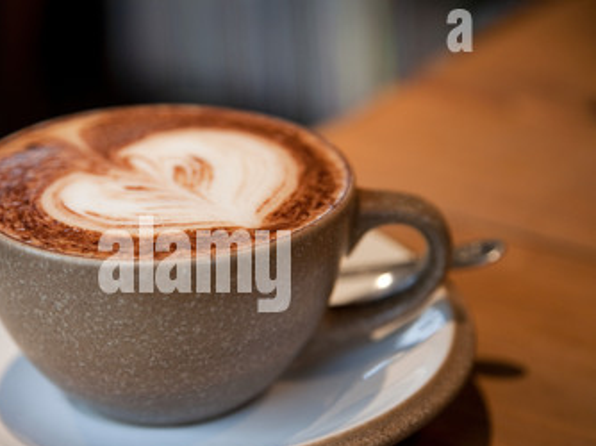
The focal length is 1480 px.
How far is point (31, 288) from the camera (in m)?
0.350
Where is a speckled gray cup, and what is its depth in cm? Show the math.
Location: (193, 325)
Endpoints: (15, 339), (443, 275)
Size in the image = sqrt((443 - 15)^2 + (339 - 275)^2) = 433 px
Real size: about 10.5 cm
Distance = focal length * real size / size in the image = 1480 * 10.5 / 433 = 35.9 cm
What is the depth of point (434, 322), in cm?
39.4
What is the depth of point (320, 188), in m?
0.376
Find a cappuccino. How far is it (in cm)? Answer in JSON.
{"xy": [152, 177], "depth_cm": 38.9}
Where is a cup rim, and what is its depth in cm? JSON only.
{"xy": [97, 261], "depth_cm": 33.6}
